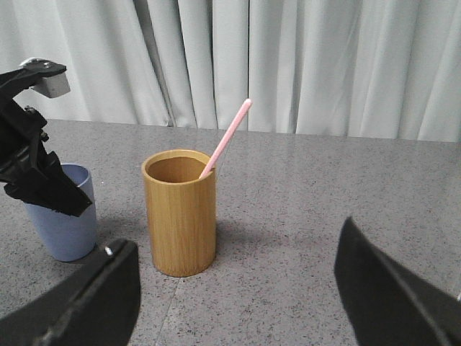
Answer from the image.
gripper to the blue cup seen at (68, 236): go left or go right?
left
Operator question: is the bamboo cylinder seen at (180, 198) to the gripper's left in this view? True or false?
true
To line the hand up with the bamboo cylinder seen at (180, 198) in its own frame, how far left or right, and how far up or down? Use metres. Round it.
0.05 m left; 0.09 m down
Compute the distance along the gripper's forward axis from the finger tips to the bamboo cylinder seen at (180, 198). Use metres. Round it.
~0.23 m
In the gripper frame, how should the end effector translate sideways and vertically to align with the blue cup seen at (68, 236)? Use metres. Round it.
0.19 m left; 0.15 m down
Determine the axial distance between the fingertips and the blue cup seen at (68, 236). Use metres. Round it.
~0.26 m
